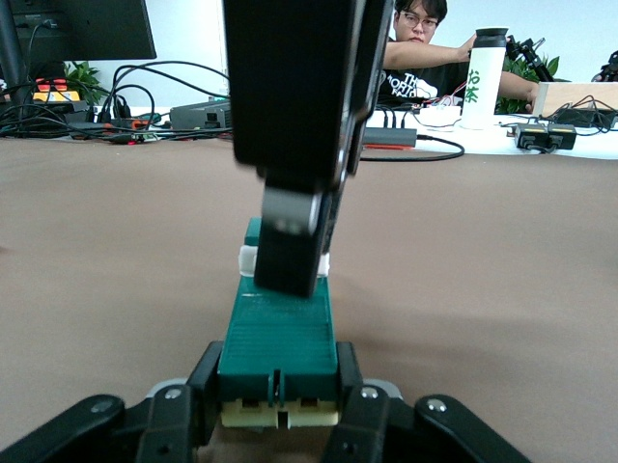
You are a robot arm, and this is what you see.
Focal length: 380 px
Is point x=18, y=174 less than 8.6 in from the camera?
no
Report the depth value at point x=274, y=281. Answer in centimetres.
about 15.1 cm
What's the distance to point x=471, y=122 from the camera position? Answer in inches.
about 35.0 in
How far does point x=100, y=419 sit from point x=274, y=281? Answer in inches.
about 2.9 in
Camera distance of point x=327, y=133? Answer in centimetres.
about 10.9 cm
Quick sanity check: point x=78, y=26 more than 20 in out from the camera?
yes
